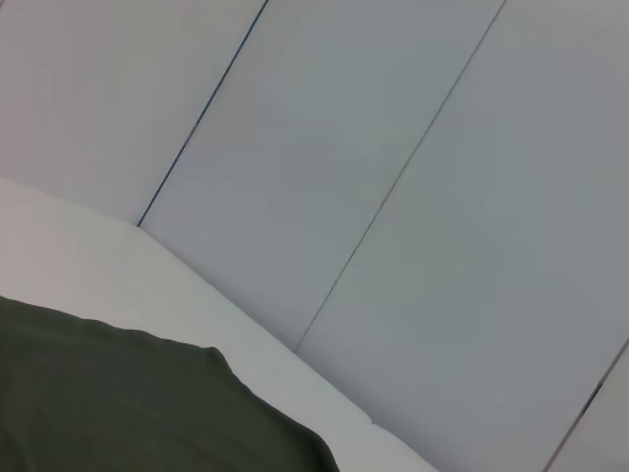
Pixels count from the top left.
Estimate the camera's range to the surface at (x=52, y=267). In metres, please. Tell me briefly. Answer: 0.822 m or so.
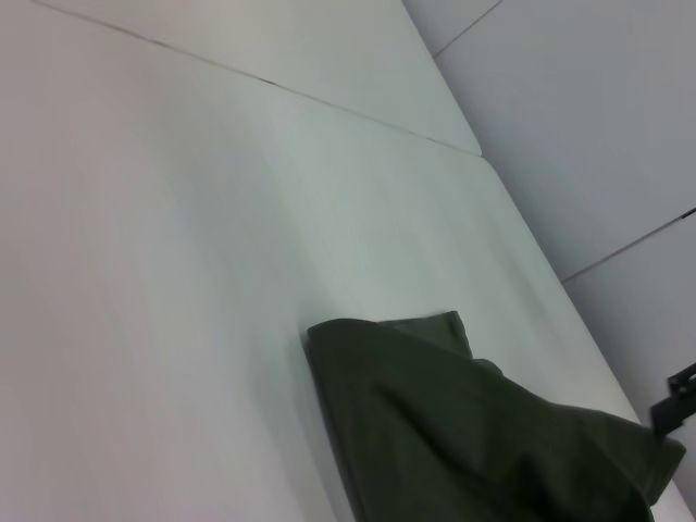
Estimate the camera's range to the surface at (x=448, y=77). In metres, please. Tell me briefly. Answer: 0.977 m or so.
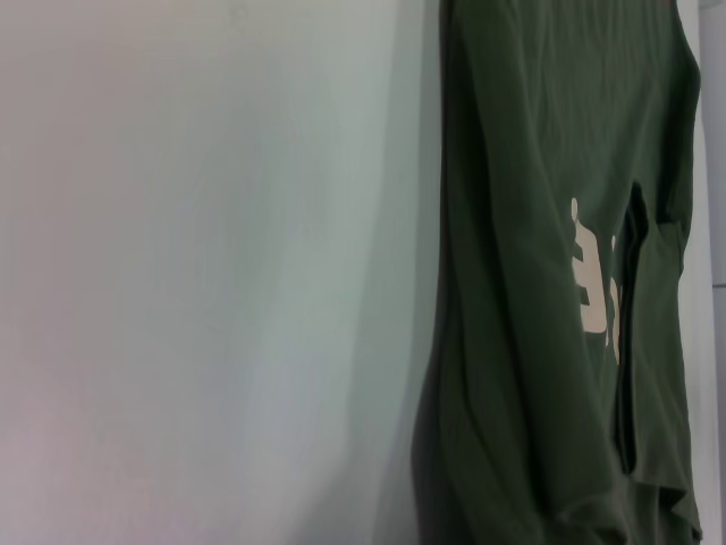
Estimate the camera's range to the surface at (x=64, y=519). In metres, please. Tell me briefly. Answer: 0.095 m or so.
